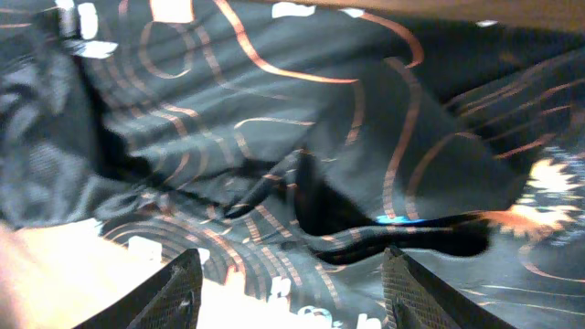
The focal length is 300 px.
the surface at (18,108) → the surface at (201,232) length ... 16 cm.
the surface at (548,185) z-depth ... 13 cm.
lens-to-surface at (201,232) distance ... 21 cm.
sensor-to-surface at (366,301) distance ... 18 cm.
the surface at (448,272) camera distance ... 15 cm.
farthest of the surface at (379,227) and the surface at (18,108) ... The surface at (18,108).
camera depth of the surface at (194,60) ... 17 cm.
